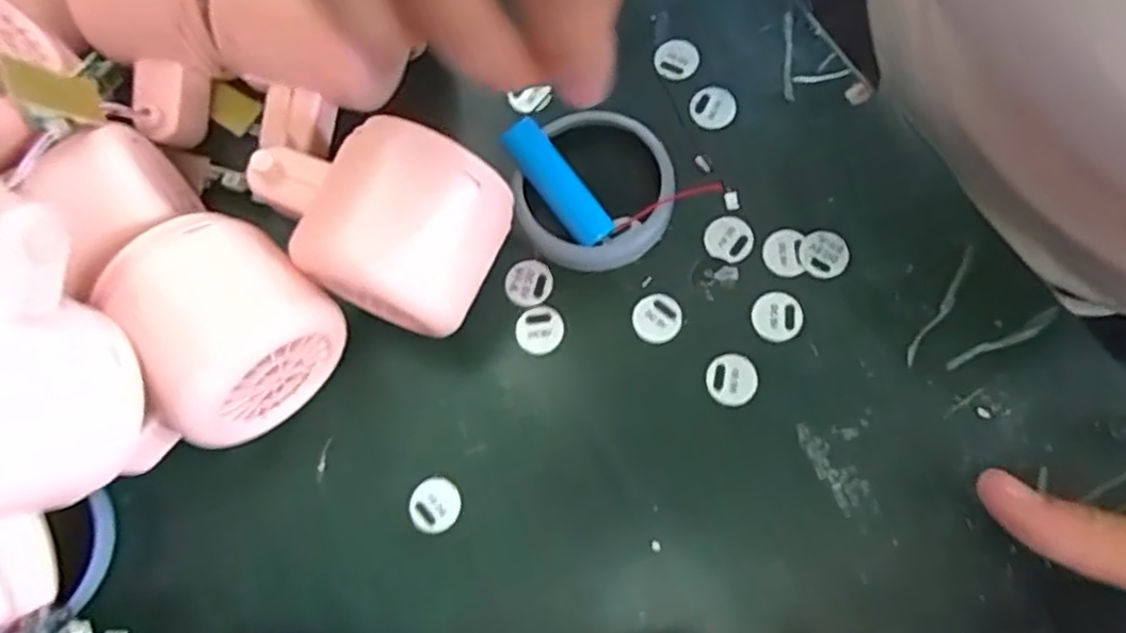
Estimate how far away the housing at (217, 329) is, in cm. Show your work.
Edge pixels: (128, 243), (297, 411)
Actual span ≈ 7.4 cm
Span in pixels = √((297 - 128)² + (411 - 243)²) = 238 px
Focal length ≈ 720 px
Distance from the camera = focal length · actual span / span in pixels = 720 · 7.4 / 238 = 22.4 cm
